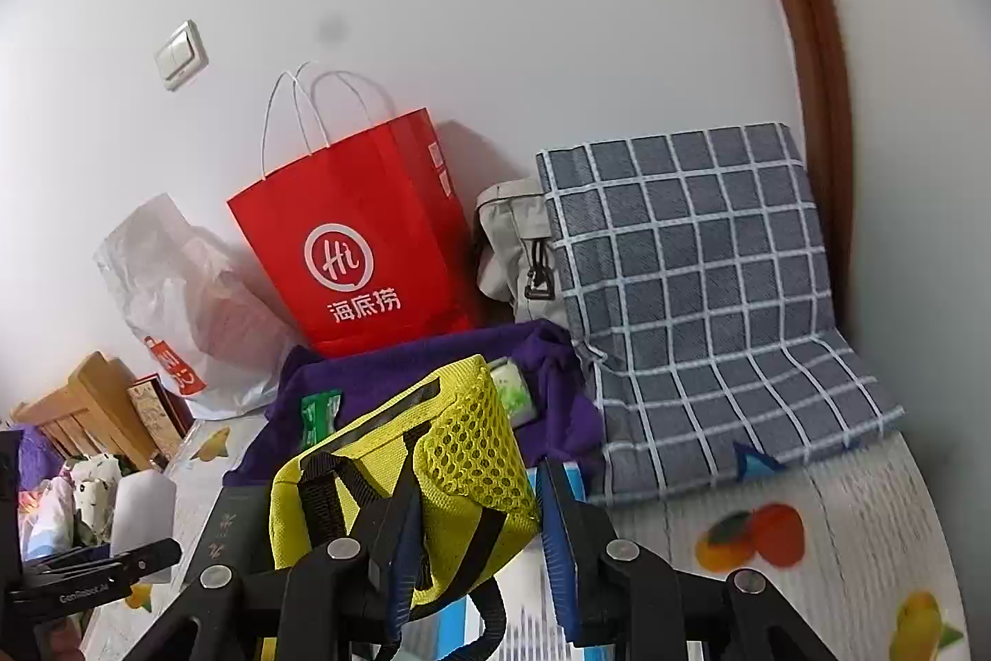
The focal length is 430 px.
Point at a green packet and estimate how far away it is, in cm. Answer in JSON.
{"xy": [318, 408], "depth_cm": 48.4}
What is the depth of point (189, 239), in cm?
41.8
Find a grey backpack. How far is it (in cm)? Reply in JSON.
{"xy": [511, 217], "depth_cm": 41.8}
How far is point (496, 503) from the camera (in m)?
0.106
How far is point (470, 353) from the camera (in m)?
0.471
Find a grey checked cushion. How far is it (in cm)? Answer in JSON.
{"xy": [692, 267], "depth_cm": 33.8}
